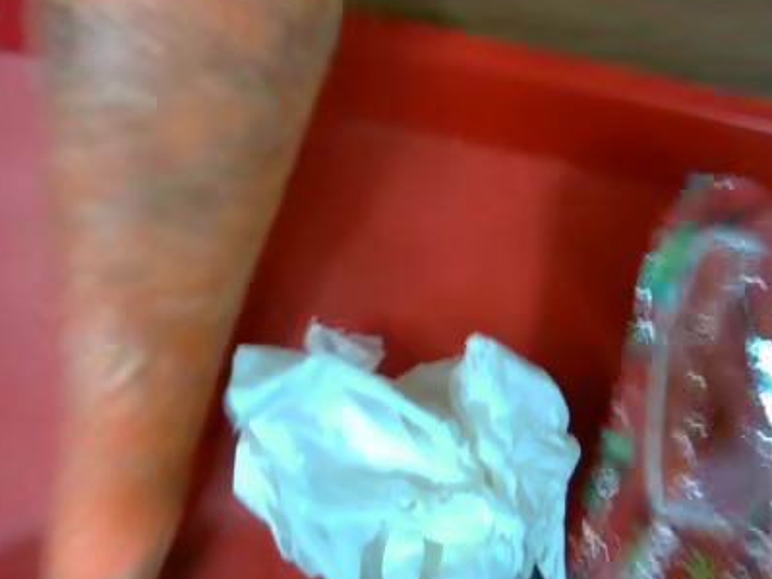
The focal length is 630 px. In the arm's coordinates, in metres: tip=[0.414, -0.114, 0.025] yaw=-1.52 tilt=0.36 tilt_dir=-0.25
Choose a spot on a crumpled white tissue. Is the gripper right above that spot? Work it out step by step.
Crumpled white tissue: pixel (401, 477)
Going straight down, the gripper lands at: (445, 475)
Gap right in the picture ≈ -0.008 m
Gap up in the picture ≈ 0.012 m
Picture right, in the arm's axes = (cos(yaw), sin(yaw)) = (cos(-1.52), sin(-1.52)) = (0.051, -0.999)
Picture up, in the arm's axes = (-sin(yaw), cos(yaw)) = (0.999, 0.051)
Move = gap right · picture right + gap up · picture up = -0.008 · (0.051, -0.999) + 0.012 · (0.999, 0.051) = (0.012, 0.009) m
Target = tip + move = (0.414, -0.114) + (0.012, 0.009) = (0.426, -0.105) m
Length of the move = √(0.012² + 0.009²) = 0.015 m
Lined up (within 0.02 m)? 0.015 < 0.02, so yes
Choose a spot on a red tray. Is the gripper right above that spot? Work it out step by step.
Red tray: pixel (486, 90)
Going straight down, the gripper lands at: (445, 475)
Gap right in the picture ≈ 0.006 m
Gap up in the picture ≈ 0.071 m
Picture right, in the arm's axes = (cos(yaw), sin(yaw)) = (cos(-1.52), sin(-1.52)) = (0.051, -0.999)
Picture up, in the arm's axes = (-sin(yaw), cos(yaw)) = (0.999, 0.051)
Move = gap right · picture right + gap up · picture up = 0.006 · (0.051, -0.999) + 0.071 · (0.999, 0.051) = (0.071, -0.002) m
Target = tip + move = (0.414, -0.114) + (0.071, -0.002) = (0.485, -0.116) m
Length of the move = √(0.071² + (-0.002)²) = 0.071 m
Lined up (within 0.02 m)? 0.071 ≥ 0.02, so no
